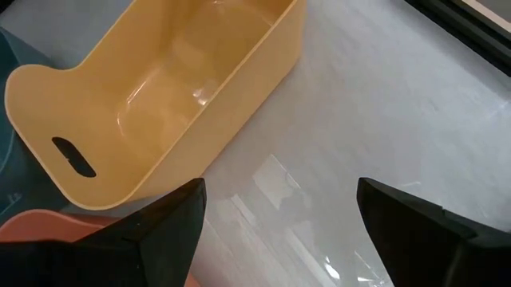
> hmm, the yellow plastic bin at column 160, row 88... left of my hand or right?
Left.
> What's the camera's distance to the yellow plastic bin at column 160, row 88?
13.5 in.
